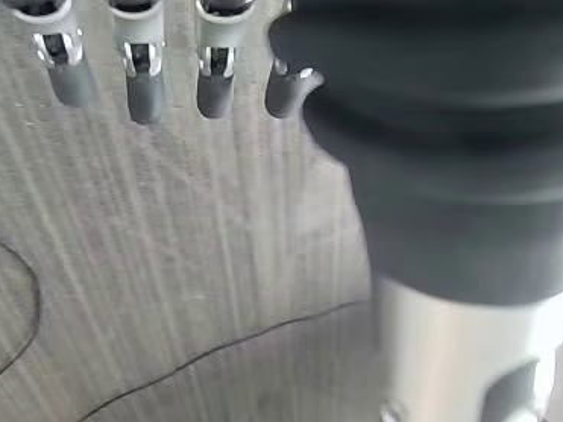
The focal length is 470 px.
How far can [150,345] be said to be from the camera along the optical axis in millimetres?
1002

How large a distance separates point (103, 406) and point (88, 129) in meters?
0.653

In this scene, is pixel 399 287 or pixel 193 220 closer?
pixel 399 287

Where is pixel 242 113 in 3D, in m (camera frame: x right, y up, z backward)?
(-0.070, 0.173, -0.835)

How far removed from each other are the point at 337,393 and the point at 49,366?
97.8 cm

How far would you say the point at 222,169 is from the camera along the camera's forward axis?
87.4 cm

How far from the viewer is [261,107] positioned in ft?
2.791

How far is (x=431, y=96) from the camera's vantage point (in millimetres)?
56

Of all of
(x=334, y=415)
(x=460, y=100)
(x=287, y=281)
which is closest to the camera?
(x=460, y=100)

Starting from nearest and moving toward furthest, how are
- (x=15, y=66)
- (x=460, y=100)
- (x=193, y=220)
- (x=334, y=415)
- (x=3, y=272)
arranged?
(x=460, y=100) < (x=15, y=66) < (x=3, y=272) < (x=193, y=220) < (x=334, y=415)

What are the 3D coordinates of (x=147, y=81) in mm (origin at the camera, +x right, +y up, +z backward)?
(-50, 49, -173)

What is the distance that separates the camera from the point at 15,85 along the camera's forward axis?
61.2cm

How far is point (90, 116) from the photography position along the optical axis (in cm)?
68.9

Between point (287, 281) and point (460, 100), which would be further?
point (287, 281)

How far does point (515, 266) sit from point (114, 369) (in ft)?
3.452

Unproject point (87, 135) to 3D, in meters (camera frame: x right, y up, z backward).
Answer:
(-0.300, 0.116, -0.701)

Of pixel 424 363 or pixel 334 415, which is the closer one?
pixel 424 363

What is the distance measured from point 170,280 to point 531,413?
0.910 meters

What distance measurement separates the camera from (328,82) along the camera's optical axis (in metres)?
0.065

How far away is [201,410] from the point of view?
1.219 m

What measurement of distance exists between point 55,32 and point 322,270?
110.0cm

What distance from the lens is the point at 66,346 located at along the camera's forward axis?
0.881m

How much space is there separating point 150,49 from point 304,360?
1.303 meters
